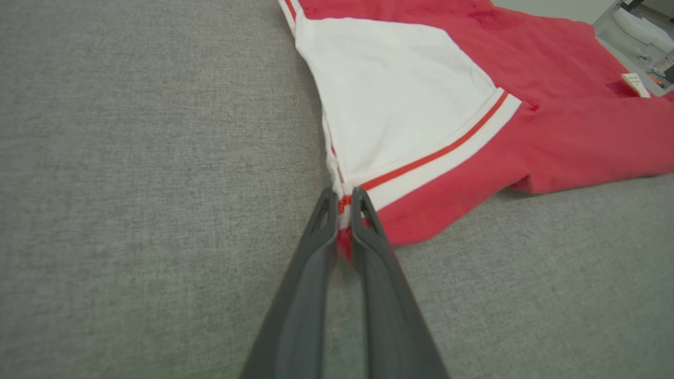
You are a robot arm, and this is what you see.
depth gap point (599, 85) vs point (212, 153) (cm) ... 13.1
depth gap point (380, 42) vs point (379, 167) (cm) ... 3.7
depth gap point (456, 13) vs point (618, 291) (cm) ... 9.9
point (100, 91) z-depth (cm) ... 11.6
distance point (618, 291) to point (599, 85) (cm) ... 21.7
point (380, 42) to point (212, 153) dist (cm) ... 12.7
